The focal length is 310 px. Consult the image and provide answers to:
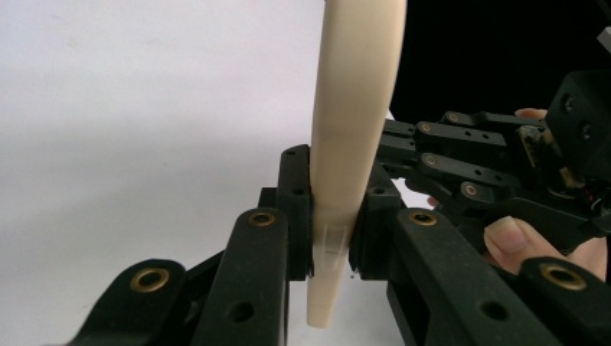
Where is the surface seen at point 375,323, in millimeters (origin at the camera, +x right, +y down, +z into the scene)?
(63, 135, 281)

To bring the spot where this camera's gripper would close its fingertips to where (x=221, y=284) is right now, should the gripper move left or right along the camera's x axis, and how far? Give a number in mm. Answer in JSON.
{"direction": "left", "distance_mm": 25}

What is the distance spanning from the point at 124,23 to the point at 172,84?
0.181 feet

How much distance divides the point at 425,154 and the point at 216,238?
14.2cm

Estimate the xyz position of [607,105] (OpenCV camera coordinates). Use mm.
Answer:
(123, -27, 127)

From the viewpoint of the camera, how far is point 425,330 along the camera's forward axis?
0.06 meters

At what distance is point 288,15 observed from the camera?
41.2 centimetres

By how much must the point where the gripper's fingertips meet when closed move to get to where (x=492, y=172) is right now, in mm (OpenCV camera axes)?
(82, -2, 41)

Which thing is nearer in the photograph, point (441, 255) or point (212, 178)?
point (441, 255)

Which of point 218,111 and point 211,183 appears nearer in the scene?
point 211,183

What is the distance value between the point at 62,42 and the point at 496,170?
0.27 m

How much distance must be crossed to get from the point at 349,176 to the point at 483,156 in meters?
0.13

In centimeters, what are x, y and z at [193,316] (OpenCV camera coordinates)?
(-2.2, 2.8, 6.1)

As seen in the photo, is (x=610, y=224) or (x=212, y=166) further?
(x=212, y=166)

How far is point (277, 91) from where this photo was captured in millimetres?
326

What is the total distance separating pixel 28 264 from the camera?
0.14 metres

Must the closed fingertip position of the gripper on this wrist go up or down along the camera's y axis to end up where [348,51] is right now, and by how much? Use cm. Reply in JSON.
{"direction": "up", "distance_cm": 2.4}

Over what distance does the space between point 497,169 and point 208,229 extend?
0.18 metres

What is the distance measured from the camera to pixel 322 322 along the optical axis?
0.463ft

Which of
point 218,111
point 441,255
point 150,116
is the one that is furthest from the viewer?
point 218,111

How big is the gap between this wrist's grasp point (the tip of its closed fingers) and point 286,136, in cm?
19.9

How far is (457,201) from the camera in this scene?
0.14m

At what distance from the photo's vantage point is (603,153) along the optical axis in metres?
0.13

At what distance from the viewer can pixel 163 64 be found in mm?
241

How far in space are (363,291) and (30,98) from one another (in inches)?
11.00

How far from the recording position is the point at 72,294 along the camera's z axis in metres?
0.15

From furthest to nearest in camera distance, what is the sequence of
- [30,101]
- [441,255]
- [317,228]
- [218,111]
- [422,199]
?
[422,199], [218,111], [30,101], [317,228], [441,255]
